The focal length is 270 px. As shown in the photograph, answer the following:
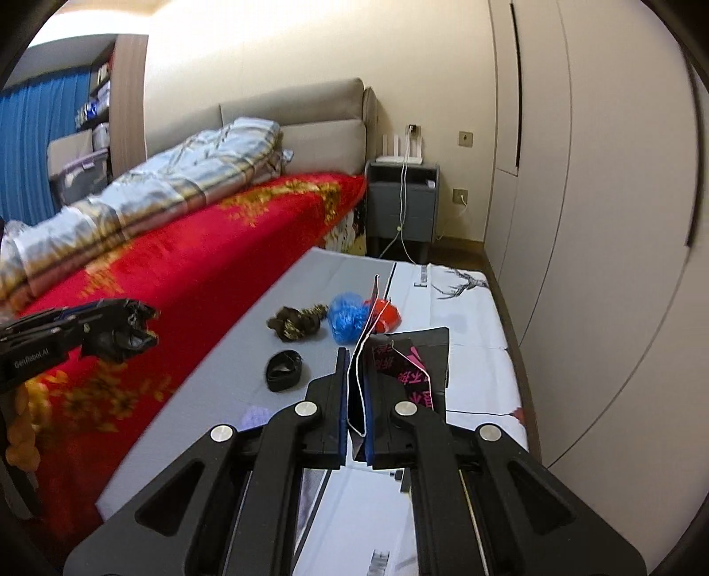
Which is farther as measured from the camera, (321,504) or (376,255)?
(376,255)

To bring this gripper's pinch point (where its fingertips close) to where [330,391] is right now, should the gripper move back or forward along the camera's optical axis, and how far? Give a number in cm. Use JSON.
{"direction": "back", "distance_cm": 4.1}

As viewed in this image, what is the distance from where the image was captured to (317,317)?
0.432 m

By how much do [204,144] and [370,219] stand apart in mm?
975

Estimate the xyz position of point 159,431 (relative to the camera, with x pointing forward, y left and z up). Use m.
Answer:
(0.253, 0.255, -0.183)

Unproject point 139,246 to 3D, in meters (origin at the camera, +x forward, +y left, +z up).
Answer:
(0.465, 0.480, 0.100)

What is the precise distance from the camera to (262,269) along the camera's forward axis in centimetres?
55.3

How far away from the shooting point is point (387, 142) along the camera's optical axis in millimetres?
1355

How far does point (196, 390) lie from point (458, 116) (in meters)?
1.602

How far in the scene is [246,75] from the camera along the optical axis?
126.2 centimetres

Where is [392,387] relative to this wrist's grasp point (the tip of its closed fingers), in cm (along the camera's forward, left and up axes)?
(-4.0, -1.2, 0.3)

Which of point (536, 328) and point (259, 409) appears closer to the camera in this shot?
point (259, 409)

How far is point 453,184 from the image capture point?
1390mm

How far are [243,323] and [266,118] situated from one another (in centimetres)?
125.0

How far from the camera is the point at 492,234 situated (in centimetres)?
127.8

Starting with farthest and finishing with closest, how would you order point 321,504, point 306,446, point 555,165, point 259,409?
1. point 555,165
2. point 259,409
3. point 321,504
4. point 306,446

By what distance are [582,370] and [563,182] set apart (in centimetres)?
45.9

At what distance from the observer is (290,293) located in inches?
21.60

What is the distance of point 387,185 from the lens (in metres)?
1.166

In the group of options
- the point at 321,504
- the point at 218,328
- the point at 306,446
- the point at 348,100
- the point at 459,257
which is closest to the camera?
the point at 306,446

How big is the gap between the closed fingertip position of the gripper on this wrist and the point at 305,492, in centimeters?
19.5

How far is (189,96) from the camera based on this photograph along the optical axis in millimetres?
1381

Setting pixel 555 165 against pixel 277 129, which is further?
pixel 277 129

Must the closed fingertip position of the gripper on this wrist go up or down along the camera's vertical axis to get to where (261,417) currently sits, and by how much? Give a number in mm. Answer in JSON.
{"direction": "down", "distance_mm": 113}

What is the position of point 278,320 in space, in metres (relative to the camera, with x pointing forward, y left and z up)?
(0.425, 0.121, -0.046)

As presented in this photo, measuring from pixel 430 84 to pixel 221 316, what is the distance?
4.943ft

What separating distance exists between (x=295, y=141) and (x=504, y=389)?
1338mm
